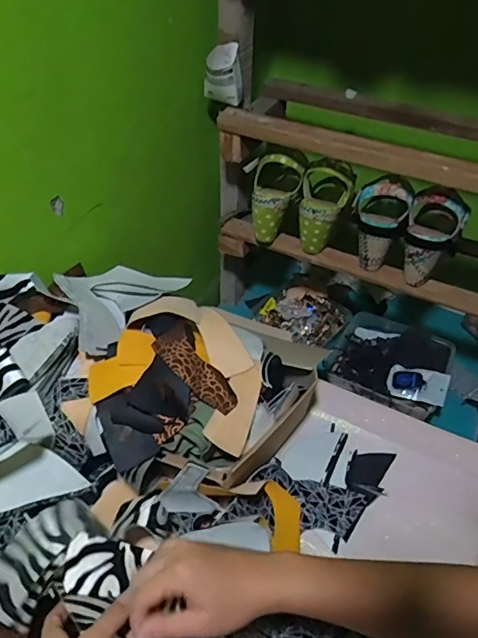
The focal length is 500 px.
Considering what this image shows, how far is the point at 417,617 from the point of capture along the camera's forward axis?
39.3 centimetres

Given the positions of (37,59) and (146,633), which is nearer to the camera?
(146,633)

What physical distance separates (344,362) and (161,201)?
446 millimetres

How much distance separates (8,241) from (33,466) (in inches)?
10.08

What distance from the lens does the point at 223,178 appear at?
0.92m

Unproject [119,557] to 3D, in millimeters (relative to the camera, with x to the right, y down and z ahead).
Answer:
(-106, 212, 446)

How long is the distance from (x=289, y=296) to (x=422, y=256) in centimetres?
34.3

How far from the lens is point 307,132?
0.72m

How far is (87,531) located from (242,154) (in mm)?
600

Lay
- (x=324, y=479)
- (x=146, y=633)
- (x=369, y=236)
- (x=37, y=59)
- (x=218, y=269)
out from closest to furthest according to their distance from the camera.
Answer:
(x=146, y=633) < (x=37, y=59) < (x=324, y=479) < (x=369, y=236) < (x=218, y=269)

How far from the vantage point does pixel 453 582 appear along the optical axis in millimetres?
390

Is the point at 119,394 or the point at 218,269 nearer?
the point at 119,394

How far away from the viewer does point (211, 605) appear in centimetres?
38.1

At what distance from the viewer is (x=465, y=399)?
90.8 centimetres

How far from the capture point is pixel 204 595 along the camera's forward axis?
1.248 feet

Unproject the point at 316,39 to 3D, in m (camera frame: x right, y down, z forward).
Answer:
(0.159, -0.572, 1.026)

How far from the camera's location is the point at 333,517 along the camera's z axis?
0.62 metres

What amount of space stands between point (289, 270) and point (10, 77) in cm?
79.3

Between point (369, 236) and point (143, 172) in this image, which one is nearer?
point (369, 236)

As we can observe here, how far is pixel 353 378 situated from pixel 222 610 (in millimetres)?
571

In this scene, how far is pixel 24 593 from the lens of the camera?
1.413ft

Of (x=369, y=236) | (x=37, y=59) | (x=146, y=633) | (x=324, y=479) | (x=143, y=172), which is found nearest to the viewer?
(x=146, y=633)

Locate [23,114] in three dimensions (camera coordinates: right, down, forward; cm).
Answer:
(-23.8, -22.6, 55.2)
